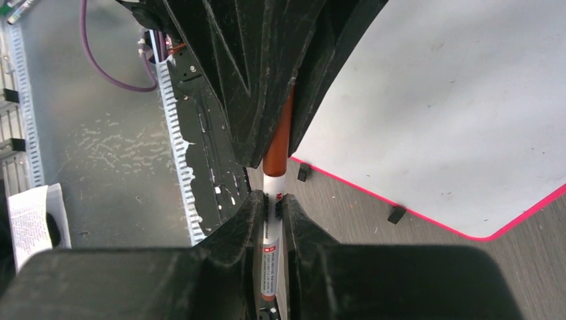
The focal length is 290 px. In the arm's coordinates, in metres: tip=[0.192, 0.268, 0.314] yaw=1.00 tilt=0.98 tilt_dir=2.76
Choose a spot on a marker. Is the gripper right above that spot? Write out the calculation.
Marker: pixel (275, 155)
Spot straight below the gripper: (273, 198)
Error right in the image ≈ 0.009 m
Error up in the image ≈ 0.020 m
Image right, in the arm's axes = (cos(yaw), sin(yaw)) = (cos(1.00), sin(1.00)) = (0.540, 0.841)
Image up, in the arm's axes = (-sin(yaw), cos(yaw)) = (-0.841, 0.540)
Move = error right · image right + error up · image up = 0.009 · (0.540, 0.841) + 0.020 · (-0.841, 0.540) = (-0.012, 0.018) m
New position = tip + move = (0.192, 0.268) + (-0.012, 0.018) = (0.180, 0.286) m
Distance to move = √((-0.012)² + 0.018²) = 0.022 m
Lined up (within 0.02 m)? 0.022 ≥ 0.02, so no
